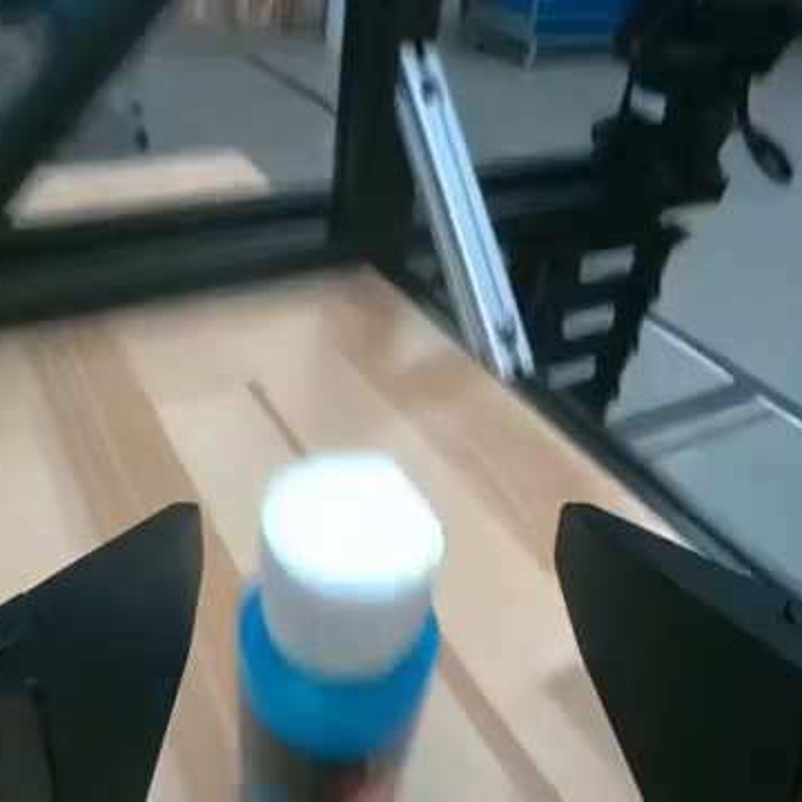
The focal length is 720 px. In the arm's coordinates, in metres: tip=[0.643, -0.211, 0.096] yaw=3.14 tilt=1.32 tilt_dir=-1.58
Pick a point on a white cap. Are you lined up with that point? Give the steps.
White cap: at (350, 535)
Going straight down, the gripper lands at: (394, 533)
Error right in the image ≈ -0.006 m
Error up in the image ≈ -0.006 m
Image right, in the arm's axes = (cos(yaw), sin(yaw)) = (cos(3.14), sin(3.14)) = (-1.000, 0.002)
Image up, in the arm's axes = (-sin(yaw), cos(yaw)) = (-0.002, -1.000)
Move = error right * image right + error up * image up = -0.006 * (-1.000, 0.002) + (-0.006) * (-0.002, -1.000) = (0.006, 0.006) m
Target = tip + move = (0.643, -0.211) + (0.006, 0.006) = (0.649, -0.205) m
Distance to move = sqrt(0.006^2 + 0.006^2) = 0.008 m
Lined up (within 0.02 m)? 0.008 < 0.02, so yes
